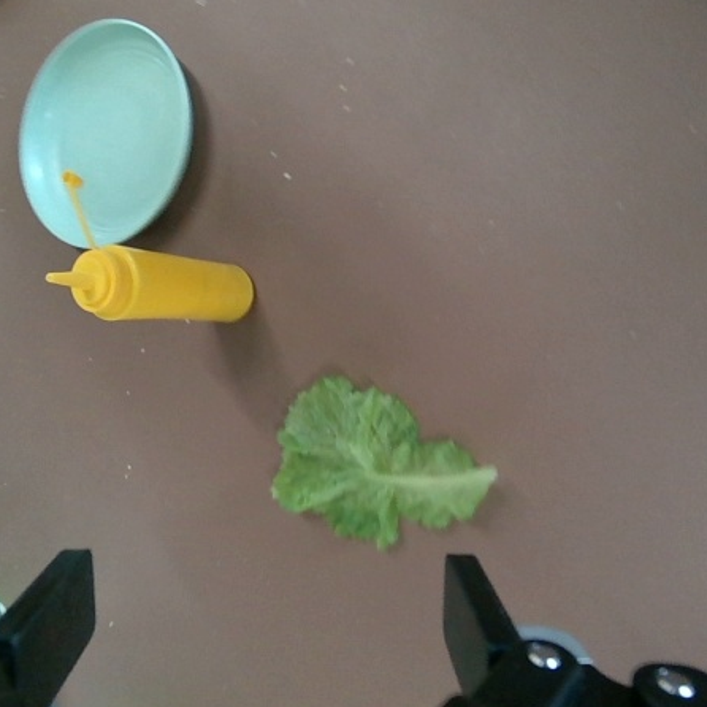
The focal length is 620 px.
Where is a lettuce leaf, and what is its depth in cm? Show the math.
Location: (359, 468)
Edges: (284, 426), (471, 516)
Apparent size = sqrt((471 - 284)**2 + (516 - 426)**2) = 208 px
Real size ~ 15.1 cm
Depth = focal length * real size / apparent size = 620 * 15.1 / 208 = 45.0 cm
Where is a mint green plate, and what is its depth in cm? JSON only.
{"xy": [108, 105], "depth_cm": 55.7}
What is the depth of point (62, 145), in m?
0.583
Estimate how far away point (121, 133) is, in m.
0.551
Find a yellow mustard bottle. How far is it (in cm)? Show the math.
Location: (118, 282)
Edges: (149, 318), (150, 251)
Apparent size = sqrt((150 - 149)**2 + (318 - 251)**2) = 67 px
Real size ~ 4.3 cm
Depth = focal length * real size / apparent size = 620 * 4.3 / 67 = 39.8 cm
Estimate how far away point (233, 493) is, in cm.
50.5
